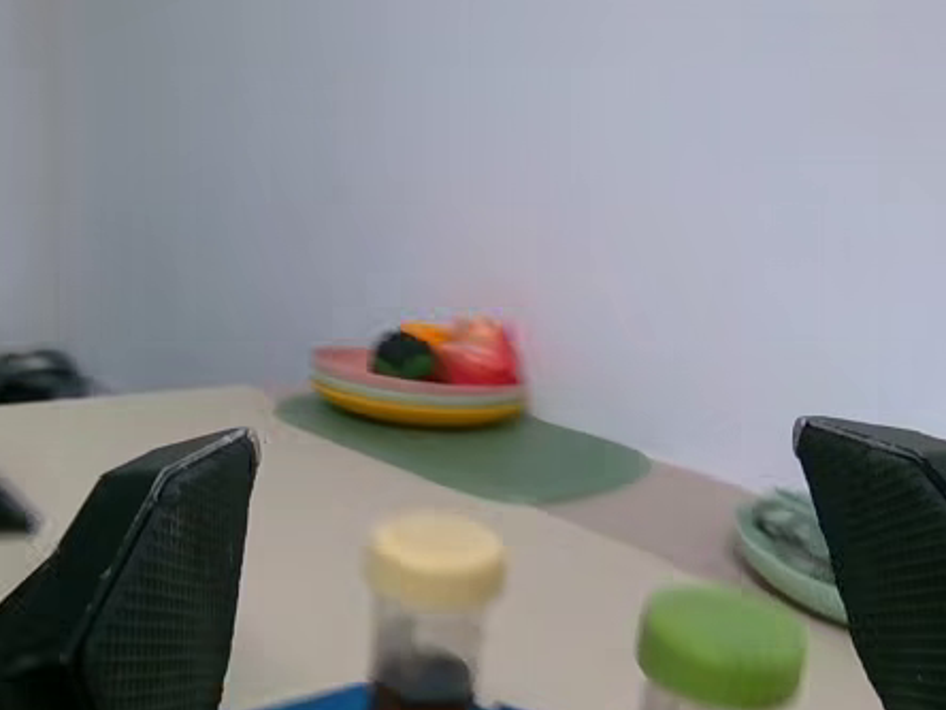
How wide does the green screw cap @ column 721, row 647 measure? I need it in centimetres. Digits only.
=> 3.1
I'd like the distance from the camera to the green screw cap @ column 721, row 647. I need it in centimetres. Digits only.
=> 16.6
